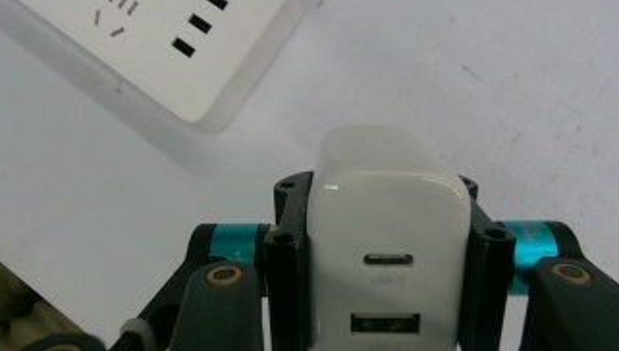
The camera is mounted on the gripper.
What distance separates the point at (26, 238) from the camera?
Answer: Approx. 24.3 centimeters.
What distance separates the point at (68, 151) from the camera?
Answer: Approx. 24.3 centimeters.
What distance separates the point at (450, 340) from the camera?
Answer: Approx. 8.3 centimeters.
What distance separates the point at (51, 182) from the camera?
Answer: Approx. 24.4 centimeters.
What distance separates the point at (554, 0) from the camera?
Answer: Approx. 20.9 centimeters.
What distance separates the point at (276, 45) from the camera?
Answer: Approx. 22.0 centimeters.
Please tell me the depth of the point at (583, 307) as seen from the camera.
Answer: Approx. 6.0 centimeters.
